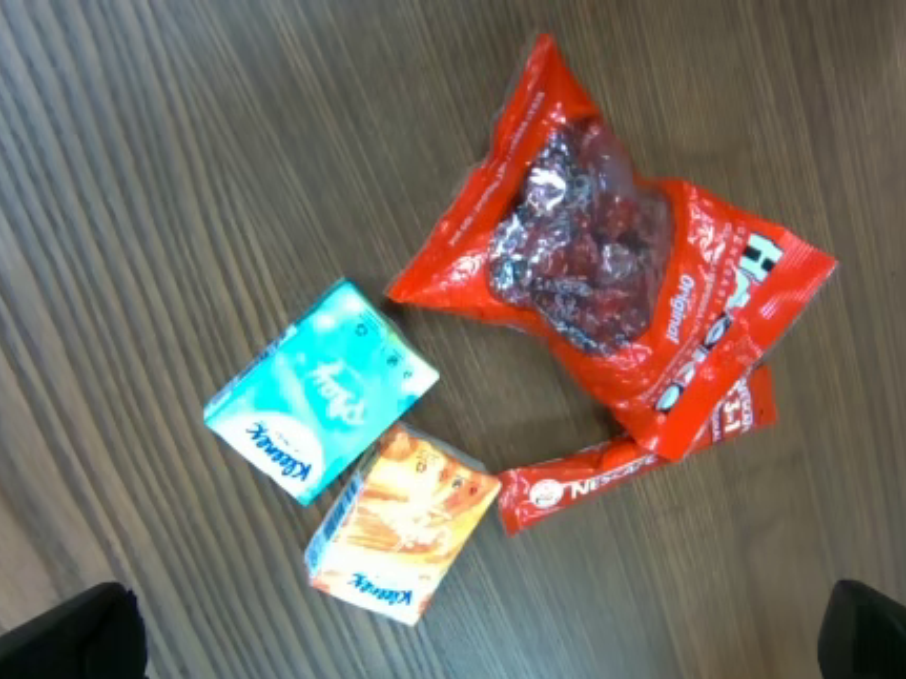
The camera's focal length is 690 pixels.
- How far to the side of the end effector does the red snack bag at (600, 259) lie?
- Should be 4.4 centimeters to the right.
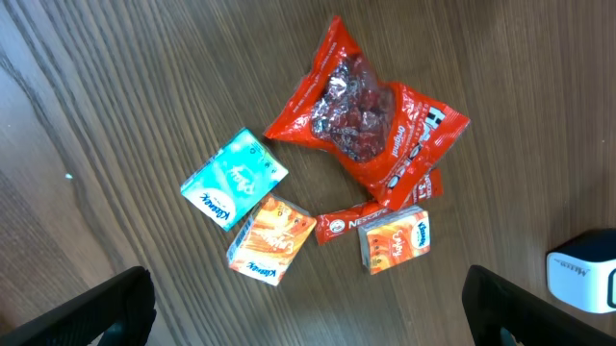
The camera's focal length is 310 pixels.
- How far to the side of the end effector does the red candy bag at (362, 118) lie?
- Should be 4.6 centimeters to the right.
